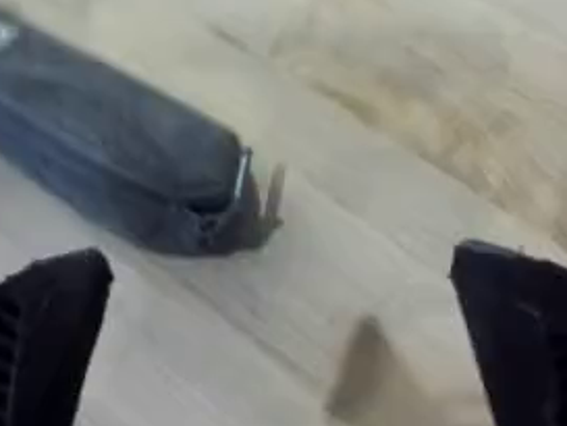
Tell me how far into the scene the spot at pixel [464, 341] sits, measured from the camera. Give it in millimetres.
388
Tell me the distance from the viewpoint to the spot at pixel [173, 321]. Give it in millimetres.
433
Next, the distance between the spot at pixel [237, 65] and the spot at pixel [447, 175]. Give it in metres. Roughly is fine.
0.14
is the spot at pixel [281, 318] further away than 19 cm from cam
yes
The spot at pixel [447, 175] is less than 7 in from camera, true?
no
